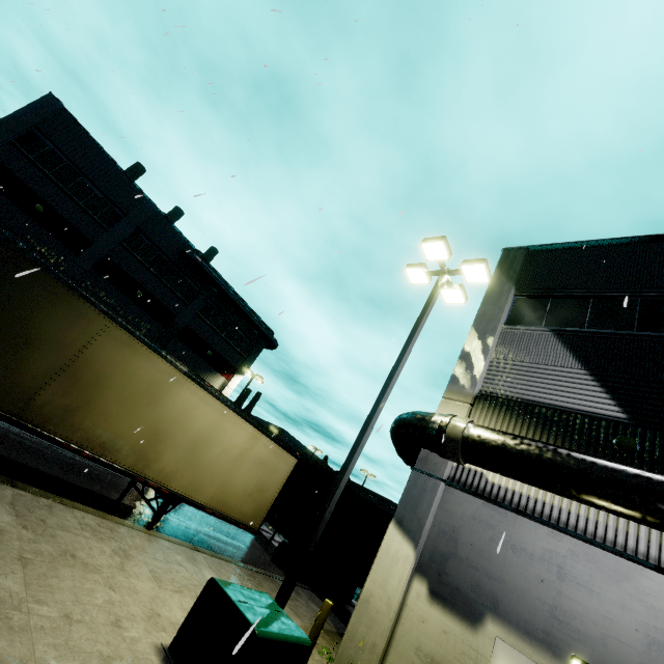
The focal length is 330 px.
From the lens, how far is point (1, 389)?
20.7 feet

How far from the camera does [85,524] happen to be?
691 cm

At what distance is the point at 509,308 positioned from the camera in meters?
12.3

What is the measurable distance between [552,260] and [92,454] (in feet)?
51.7

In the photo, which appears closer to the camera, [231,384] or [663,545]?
[663,545]

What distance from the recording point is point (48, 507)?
6.61 m

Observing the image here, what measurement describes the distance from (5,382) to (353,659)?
957 centimetres

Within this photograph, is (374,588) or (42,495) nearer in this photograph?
(42,495)

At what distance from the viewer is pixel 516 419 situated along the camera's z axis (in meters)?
9.59

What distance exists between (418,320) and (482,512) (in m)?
5.20

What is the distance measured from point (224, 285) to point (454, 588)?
28.2 metres

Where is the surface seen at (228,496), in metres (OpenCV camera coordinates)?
(-3.13, 4.98, 10.05)

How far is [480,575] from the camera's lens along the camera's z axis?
7730 mm

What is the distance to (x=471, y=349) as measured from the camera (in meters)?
11.7

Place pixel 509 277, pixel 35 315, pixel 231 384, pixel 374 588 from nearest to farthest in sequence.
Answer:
1. pixel 35 315
2. pixel 374 588
3. pixel 509 277
4. pixel 231 384

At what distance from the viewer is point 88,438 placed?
7.38m

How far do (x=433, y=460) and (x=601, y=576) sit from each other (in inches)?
162

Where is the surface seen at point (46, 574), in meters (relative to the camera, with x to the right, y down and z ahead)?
(-4.09, 3.47, 4.75)

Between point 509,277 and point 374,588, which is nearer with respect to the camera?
point 374,588

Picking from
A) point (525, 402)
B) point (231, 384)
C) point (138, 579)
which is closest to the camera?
point (138, 579)

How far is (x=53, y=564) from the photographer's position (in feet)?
16.6

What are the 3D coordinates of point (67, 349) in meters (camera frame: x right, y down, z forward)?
(-5.56, 0.36, 6.99)

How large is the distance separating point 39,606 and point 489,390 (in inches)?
429
